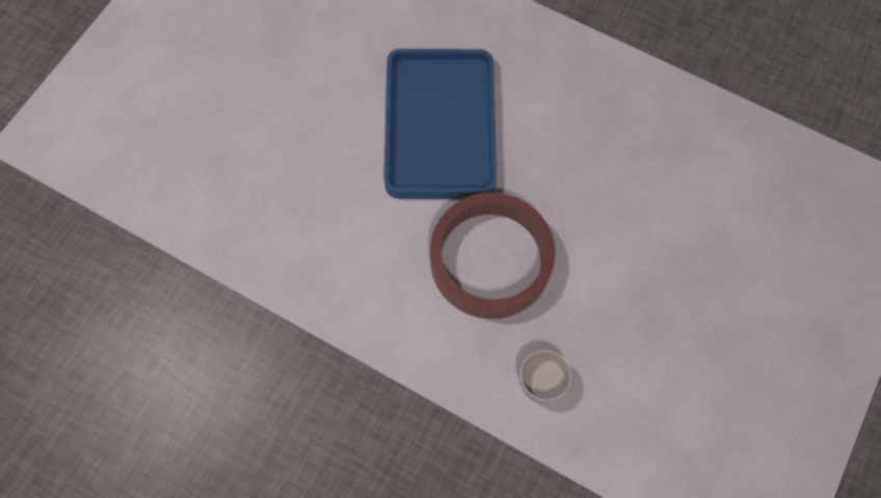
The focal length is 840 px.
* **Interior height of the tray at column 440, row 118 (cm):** 1.0
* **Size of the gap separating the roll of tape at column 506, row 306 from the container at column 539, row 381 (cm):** 3.5
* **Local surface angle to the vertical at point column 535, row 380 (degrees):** 90
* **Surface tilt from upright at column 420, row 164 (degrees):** 90
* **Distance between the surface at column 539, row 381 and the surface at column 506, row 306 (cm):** 5.9
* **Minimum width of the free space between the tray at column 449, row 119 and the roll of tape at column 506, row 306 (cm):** 0.5
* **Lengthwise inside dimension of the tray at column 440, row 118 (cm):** 12.1
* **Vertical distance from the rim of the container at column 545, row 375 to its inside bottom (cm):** 1.6
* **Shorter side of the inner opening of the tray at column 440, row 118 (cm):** 8.0
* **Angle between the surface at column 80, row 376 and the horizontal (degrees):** 0
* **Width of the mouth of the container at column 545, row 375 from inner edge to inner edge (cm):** 3.4
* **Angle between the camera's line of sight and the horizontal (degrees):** 70
